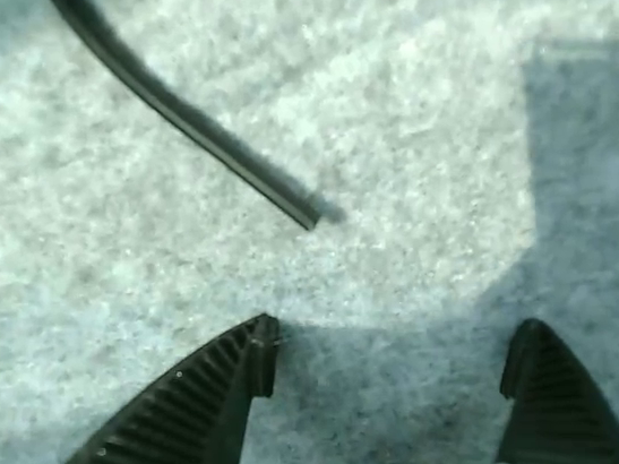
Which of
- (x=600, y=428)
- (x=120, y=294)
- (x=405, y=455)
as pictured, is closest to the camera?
(x=600, y=428)

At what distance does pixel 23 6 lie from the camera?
84 mm

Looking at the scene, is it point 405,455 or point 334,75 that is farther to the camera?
point 405,455

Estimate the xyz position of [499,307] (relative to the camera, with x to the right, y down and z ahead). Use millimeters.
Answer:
(40, 16, 107)

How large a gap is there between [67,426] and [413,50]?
116 mm

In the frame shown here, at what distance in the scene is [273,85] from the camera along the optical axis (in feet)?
0.292

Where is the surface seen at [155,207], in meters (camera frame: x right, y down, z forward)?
(-0.030, -0.005, 0.099)

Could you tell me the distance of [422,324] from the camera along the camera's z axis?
110 mm

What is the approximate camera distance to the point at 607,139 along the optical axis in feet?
0.297

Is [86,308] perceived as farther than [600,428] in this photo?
Yes

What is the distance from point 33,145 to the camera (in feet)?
0.310

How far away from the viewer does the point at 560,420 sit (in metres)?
0.085

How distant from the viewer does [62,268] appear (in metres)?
0.105

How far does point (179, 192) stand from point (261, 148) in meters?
0.018

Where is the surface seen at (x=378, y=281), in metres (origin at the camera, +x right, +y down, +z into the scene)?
(0.014, 0.010, 0.105)

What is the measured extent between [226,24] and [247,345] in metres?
0.060

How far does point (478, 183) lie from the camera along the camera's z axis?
0.312ft

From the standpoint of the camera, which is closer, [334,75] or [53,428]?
[334,75]

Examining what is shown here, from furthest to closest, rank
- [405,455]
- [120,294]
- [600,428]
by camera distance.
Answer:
[405,455], [120,294], [600,428]

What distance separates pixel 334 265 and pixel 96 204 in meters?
0.048

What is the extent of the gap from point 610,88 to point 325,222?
0.055 meters

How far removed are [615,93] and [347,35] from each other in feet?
0.153

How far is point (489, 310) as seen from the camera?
0.107 metres
